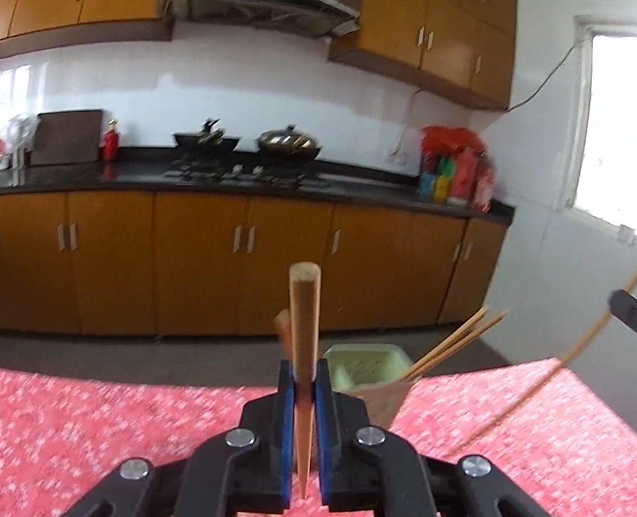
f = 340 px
Operator: The spot at pixel column 125, row 179 is how far from the camera? Measure in cm. Number only.
Robot: 118.4
Operator: Guess how far the spot at pixel column 453, row 239 is from the lens. Measure in cm. Number only.
Robot: 174.7
Operator: Give the depth of the spot at pixel column 504, row 47 relative to the camera. Measure in cm. Number only.
Robot: 163.1
Operator: What's the range from the camera to the spot at pixel column 51, row 397? Measure in cm. Number only.
Robot: 33.1
Operator: hey which is further back, the spot at pixel column 495, row 362 or the spot at pixel column 413, row 460
Robot: spot at pixel column 495, row 362
